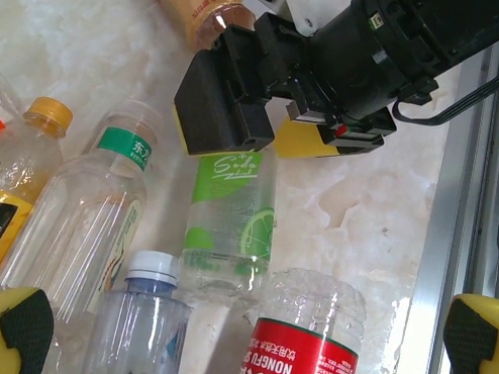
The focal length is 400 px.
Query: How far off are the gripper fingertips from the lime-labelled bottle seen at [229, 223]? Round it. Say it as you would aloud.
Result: Six inches
